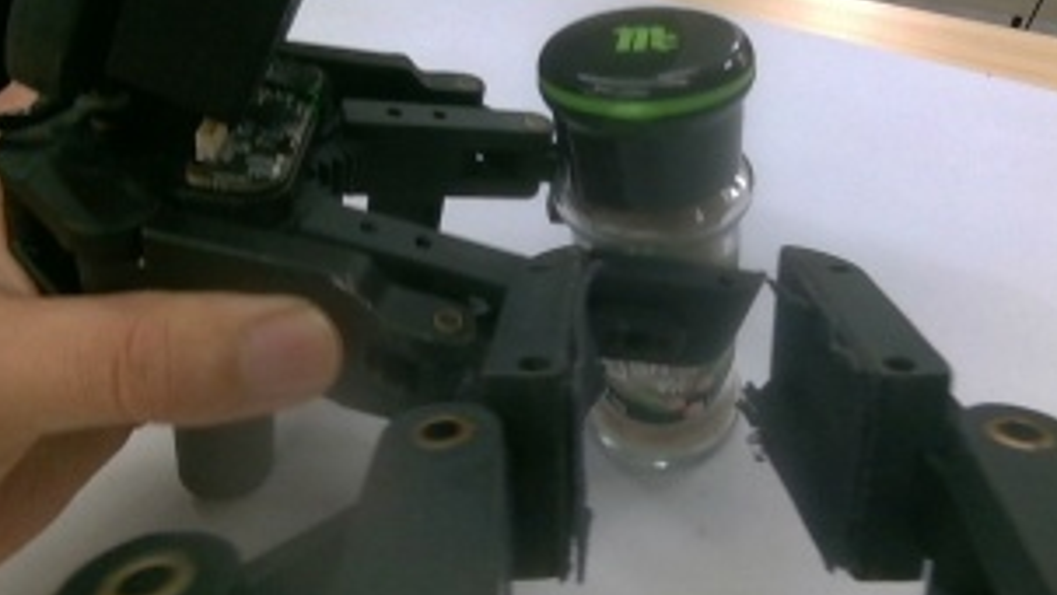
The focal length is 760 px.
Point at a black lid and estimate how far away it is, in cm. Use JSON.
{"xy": [645, 68], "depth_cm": 13.6}
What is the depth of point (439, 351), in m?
0.121
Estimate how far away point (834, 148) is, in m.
0.304
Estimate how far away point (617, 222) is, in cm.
15.0
